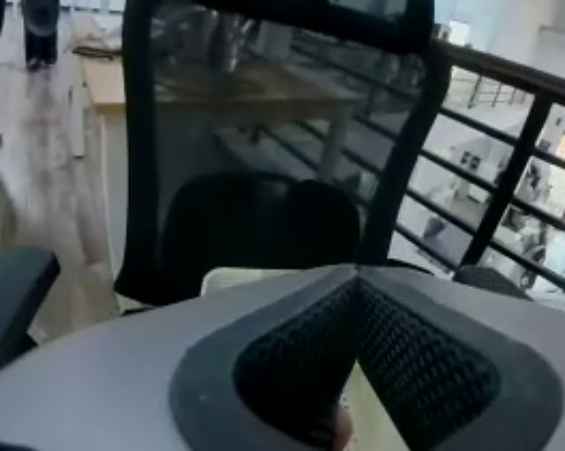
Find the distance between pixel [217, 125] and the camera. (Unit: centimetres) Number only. 44.3
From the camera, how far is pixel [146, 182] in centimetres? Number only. 46.1
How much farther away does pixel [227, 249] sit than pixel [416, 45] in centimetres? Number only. 14.7
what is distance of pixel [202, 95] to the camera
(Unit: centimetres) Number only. 42.1
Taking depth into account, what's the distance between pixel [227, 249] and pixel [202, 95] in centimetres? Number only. 24.1
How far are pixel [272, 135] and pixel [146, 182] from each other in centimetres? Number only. 19.3
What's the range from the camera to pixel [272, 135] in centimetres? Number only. 46.2
